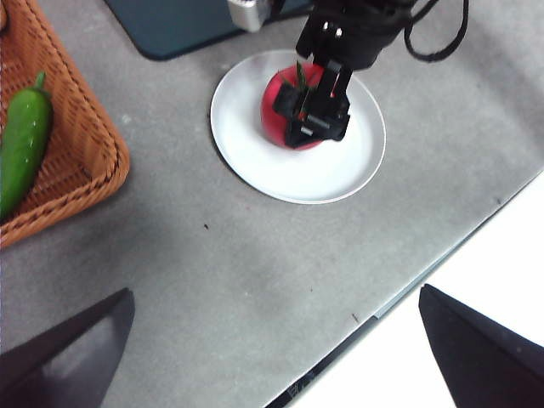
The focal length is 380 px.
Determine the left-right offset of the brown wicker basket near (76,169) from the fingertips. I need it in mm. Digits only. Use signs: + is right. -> -180
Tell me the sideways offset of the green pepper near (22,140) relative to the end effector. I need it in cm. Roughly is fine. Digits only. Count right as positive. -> -21
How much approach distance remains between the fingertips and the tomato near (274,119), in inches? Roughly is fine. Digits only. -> 10
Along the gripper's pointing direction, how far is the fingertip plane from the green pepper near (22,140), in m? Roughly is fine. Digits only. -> 0.21
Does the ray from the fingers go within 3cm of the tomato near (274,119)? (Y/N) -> Y.
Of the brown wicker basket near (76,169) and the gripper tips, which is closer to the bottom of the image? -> The gripper tips.
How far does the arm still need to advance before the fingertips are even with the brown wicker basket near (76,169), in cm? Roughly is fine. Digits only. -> 23
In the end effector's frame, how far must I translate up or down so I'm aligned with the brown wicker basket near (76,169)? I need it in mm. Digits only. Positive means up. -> -20
